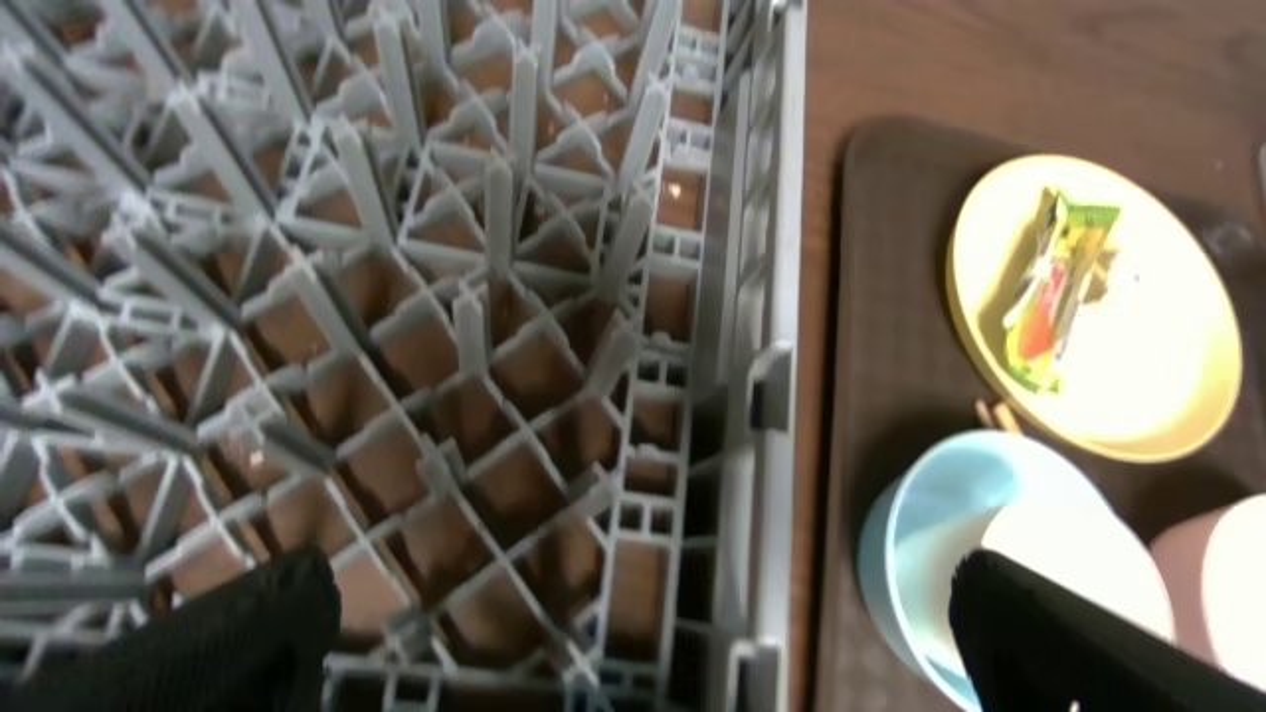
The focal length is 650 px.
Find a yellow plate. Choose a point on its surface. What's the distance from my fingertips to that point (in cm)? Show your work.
Where the fingertips would meet: pixel (631, 584), depth ≈ 9.5 cm
Yellow plate: pixel (1140, 406), depth ≈ 36.0 cm
Forward = object depth - fingertip depth = 36.0 - 9.5 = 26.5 cm
Right of the fingertips ≈ 28.5 cm
Down from the fingertips ≈ -0.5 cm
Distance = √(forward² + right² + down²) = √(26.5² + 28.5² + (-0.5)²) = 38.9 cm
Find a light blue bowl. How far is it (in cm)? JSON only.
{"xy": [986, 467], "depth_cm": 29.8}
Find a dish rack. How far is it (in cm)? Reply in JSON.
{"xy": [402, 224], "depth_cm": 30.1}
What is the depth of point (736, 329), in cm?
26.5
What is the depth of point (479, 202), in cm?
31.5
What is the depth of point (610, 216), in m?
0.324
